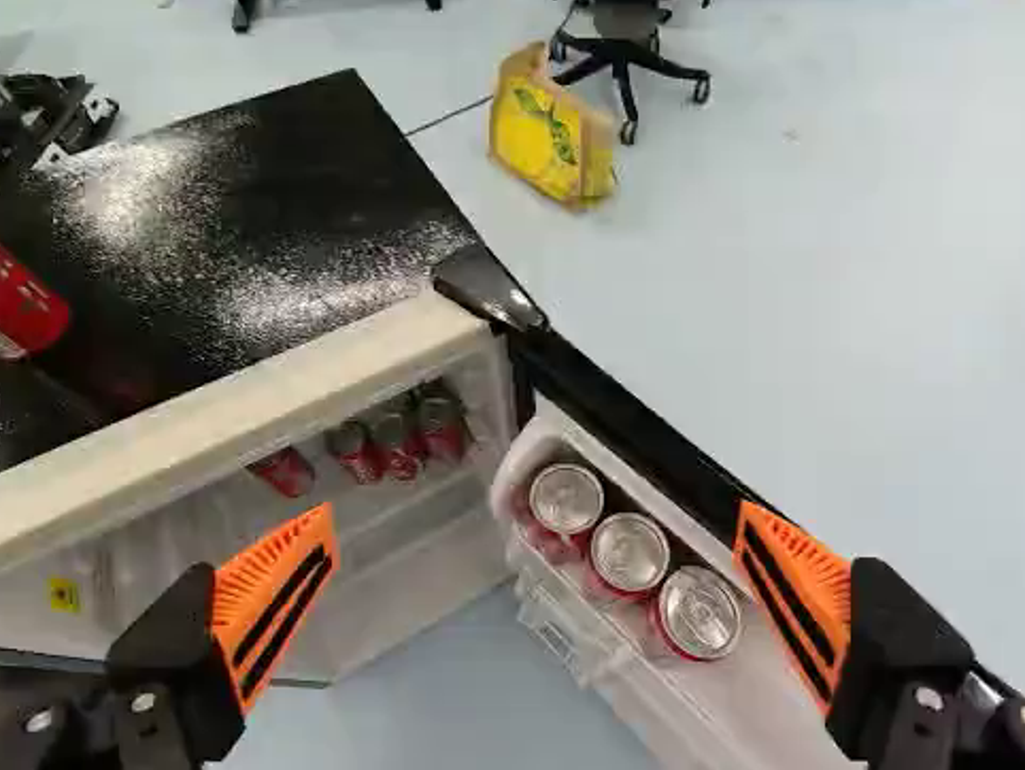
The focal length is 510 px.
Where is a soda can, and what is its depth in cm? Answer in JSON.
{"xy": [441, 424], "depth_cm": 64.2}
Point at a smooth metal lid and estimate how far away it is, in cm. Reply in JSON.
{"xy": [696, 605], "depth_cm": 32.3}
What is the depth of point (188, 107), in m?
1.97
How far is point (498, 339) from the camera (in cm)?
37.4
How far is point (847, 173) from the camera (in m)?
1.67
